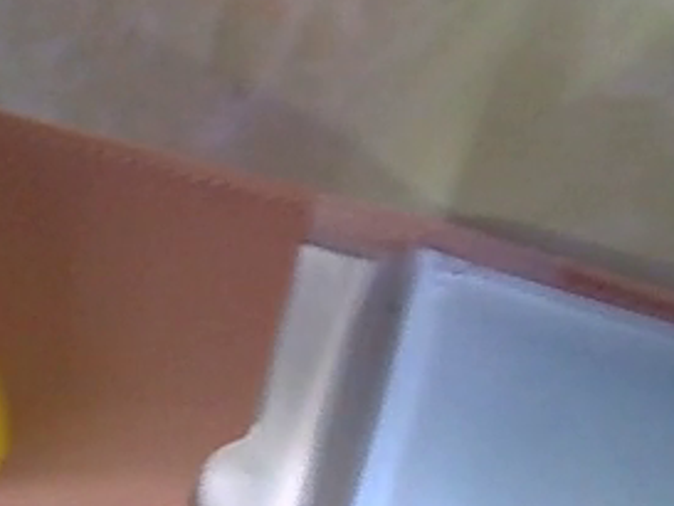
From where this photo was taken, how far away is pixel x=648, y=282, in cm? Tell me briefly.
The distance between the lens and pixel x=648, y=282 is 13.6 centimetres.
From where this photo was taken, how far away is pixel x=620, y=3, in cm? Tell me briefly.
The distance between the lens and pixel x=620, y=3 is 14.0 centimetres.
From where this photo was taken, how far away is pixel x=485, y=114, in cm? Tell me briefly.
The distance between the lens and pixel x=485, y=114 is 15.2 centimetres.
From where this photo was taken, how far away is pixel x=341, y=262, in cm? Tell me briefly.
The distance between the lens and pixel x=341, y=262 is 16.4 centimetres.
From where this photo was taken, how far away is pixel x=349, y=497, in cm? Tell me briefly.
The distance between the lens and pixel x=349, y=497 is 15.9 centimetres.
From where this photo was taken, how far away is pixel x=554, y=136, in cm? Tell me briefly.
The distance between the lens and pixel x=554, y=136 is 14.5 centimetres.
